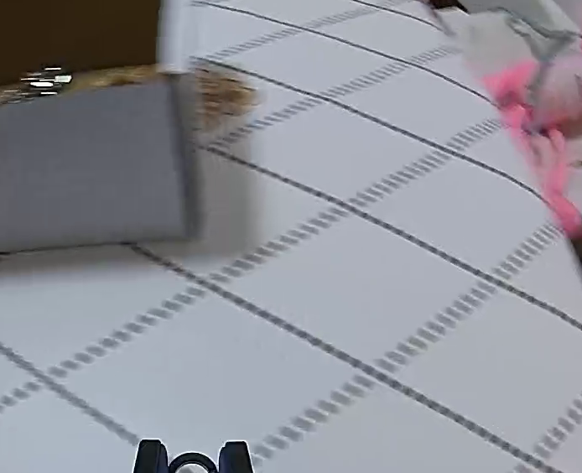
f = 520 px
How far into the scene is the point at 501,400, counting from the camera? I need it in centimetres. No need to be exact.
16 centimetres
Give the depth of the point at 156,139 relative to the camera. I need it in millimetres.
145 millimetres
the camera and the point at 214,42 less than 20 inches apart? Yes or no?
yes
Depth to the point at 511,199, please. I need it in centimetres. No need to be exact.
21 centimetres
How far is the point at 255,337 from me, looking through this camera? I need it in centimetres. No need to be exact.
16 centimetres
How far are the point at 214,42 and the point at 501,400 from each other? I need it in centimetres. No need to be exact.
22 centimetres
